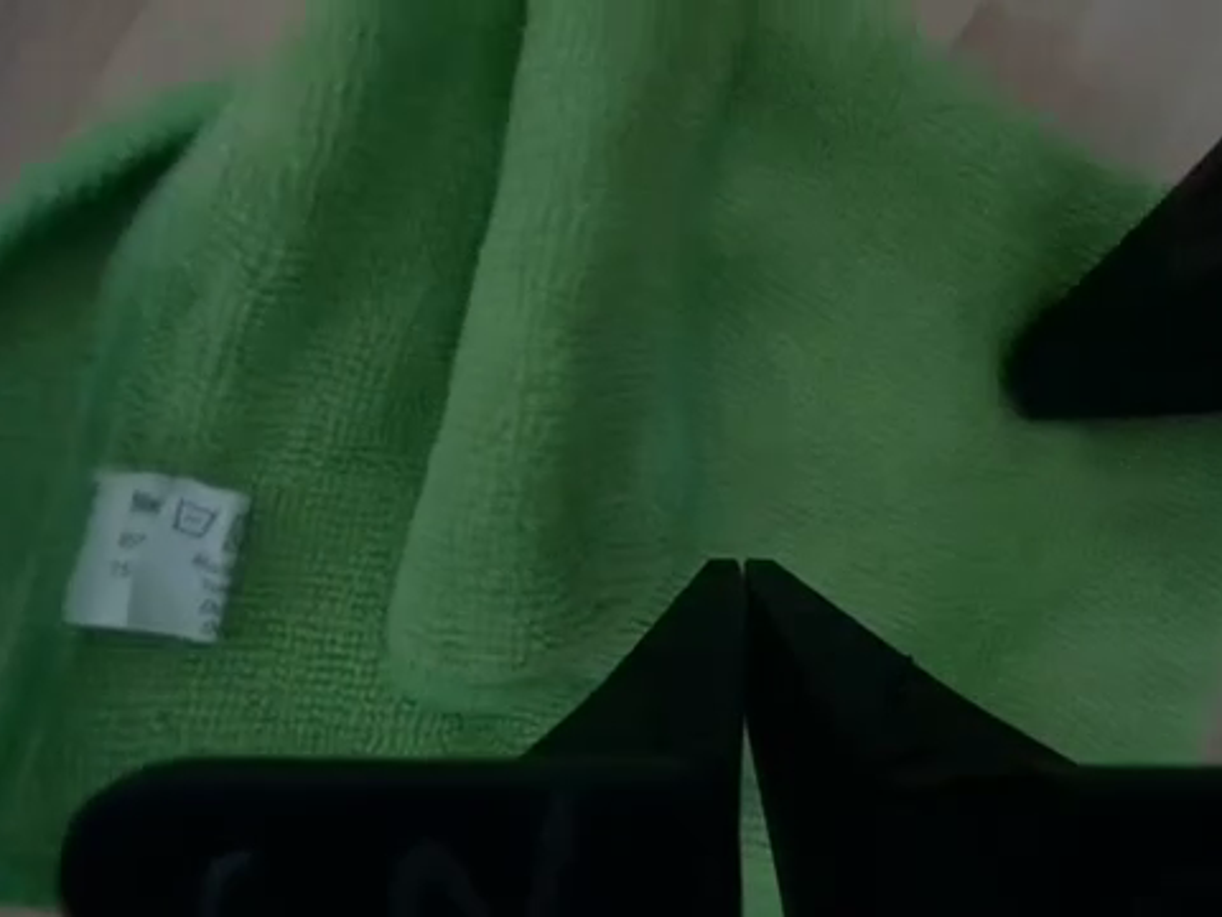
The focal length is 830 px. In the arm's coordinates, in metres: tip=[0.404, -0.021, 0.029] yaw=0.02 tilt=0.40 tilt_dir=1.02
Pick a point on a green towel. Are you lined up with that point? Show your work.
Green towel: at (551, 289)
Where the gripper would land: (693, 574)
Offset right in the image ≈ -0.025 m
Offset up in the image ≈ 0.047 m
Image right, in the arm's axes = (cos(yaw), sin(yaw)) = (cos(0.02), sin(0.02)) = (1.000, 0.020)
Image up, in the arm's axes = (-sin(yaw), cos(yaw)) = (-0.020, 1.000)
Move = offset right × image right + offset up × image up = -0.025 × (1.000, 0.020) + 0.047 × (-0.020, 1.000) = (-0.026, 0.046) m
Goal = tip + move = (0.404, -0.021) + (-0.026, 0.046) = (0.378, 0.025) m
Distance to move = √((-0.026)² + 0.046²) = 0.053 m
Lined up (within 0.02 m)? 0.053 ≥ 0.02, so no
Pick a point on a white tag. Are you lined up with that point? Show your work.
White tag: at (148, 587)
Where the gripper would land: (693, 574)
Offset right in the image ≈ -0.084 m
Offset up in the image ≈ 0.002 m
Image right, in the arm's axes = (cos(yaw), sin(yaw)) = (cos(0.02), sin(0.02)) = (1.000, 0.020)
Image up, in the arm's axes = (-sin(yaw), cos(yaw)) = (-0.020, 1.000)
Move = offset right × image right + offset up × image up = -0.084 × (1.000, 0.020) + 0.002 × (-0.020, 1.000) = (-0.084, 0.000) m
Goal = tip + move = (0.404, -0.021) + (-0.084, 0.000) = (0.320, -0.021) m
Distance to move = √((-0.084)² + 0.000²) = 0.084 m
Lined up (within 0.02 m)? 0.084 ≥ 0.02, so no
